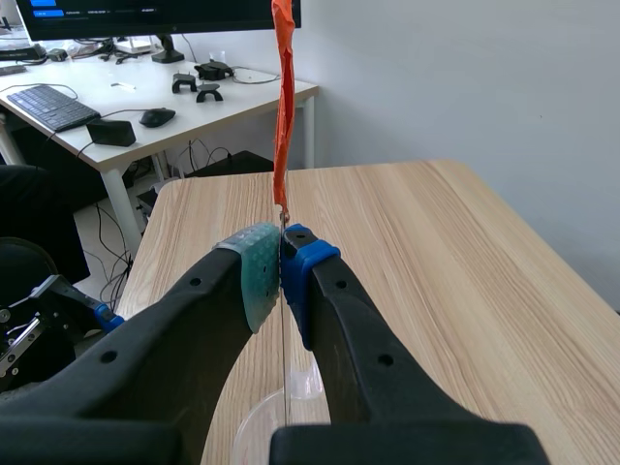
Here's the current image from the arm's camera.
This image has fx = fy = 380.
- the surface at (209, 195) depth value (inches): 26.7
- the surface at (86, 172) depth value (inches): 70.7
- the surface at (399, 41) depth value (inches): 37.0
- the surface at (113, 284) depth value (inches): 53.4
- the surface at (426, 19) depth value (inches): 34.2
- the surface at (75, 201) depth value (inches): 71.0
